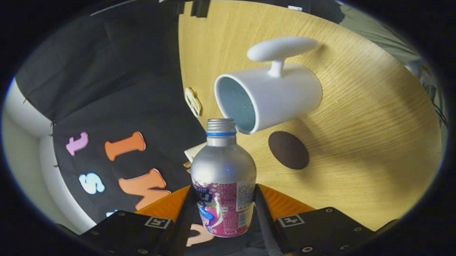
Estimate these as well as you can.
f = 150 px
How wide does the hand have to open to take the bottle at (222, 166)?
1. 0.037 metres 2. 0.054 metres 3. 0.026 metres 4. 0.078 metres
2
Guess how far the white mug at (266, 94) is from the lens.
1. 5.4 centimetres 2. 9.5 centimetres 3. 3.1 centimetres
2
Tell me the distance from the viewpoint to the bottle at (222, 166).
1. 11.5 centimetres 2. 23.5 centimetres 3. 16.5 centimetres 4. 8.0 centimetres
1
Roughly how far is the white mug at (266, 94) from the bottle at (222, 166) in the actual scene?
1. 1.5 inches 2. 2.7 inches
2
